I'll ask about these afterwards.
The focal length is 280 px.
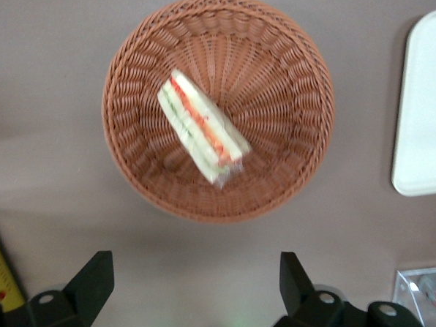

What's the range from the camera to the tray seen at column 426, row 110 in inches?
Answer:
approximately 16.1 in
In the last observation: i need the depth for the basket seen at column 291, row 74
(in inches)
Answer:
approximately 14.7 in
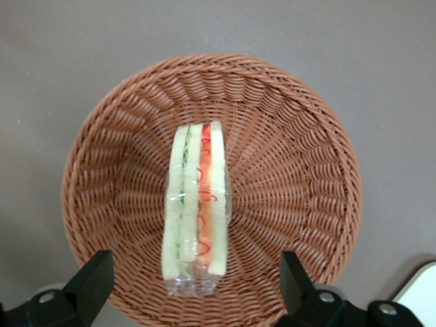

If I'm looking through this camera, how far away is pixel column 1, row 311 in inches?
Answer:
approximately 4.1 in
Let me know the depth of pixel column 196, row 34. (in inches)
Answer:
approximately 11.9 in
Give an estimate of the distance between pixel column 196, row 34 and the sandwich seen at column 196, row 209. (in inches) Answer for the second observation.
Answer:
approximately 7.5 in
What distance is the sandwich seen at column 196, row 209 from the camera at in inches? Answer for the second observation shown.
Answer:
approximately 9.1 in
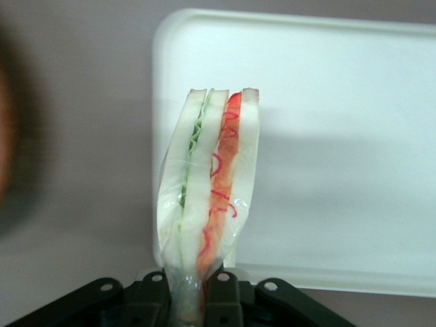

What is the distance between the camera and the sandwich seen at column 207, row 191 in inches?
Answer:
approximately 4.9 in
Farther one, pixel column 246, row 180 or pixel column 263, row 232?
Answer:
pixel column 263, row 232
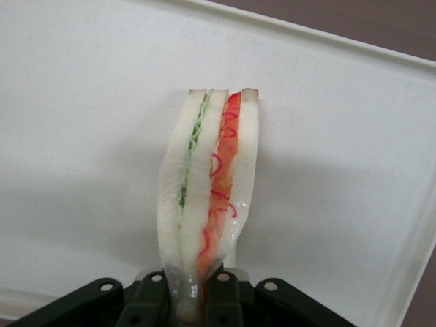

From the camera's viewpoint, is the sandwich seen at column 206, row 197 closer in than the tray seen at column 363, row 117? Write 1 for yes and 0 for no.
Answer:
1
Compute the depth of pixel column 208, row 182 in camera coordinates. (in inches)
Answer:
approximately 5.1 in
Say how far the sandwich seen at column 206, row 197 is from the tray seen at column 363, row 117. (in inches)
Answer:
approximately 6.1 in
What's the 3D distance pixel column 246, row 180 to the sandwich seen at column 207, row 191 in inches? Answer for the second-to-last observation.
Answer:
approximately 0.7 in
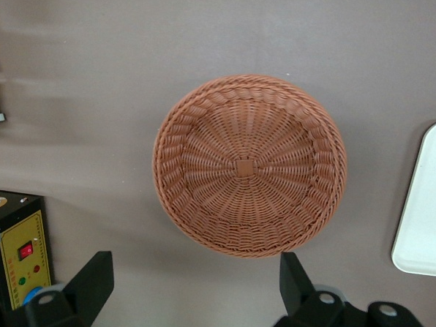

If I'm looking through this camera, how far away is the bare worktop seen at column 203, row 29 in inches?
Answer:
approximately 16.9 in
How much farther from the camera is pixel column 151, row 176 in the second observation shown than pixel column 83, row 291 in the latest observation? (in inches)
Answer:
7.7 in
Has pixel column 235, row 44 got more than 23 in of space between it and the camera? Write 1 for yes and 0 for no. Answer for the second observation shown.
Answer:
0
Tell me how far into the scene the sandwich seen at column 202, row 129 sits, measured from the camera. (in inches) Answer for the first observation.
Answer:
approximately 12.6 in
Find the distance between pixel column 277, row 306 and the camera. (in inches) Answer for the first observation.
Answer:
approximately 21.7 in
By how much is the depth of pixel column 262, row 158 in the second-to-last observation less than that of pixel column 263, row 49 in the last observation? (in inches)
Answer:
8.1 in
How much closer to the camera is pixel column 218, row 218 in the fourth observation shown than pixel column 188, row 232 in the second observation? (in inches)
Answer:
3.8 in
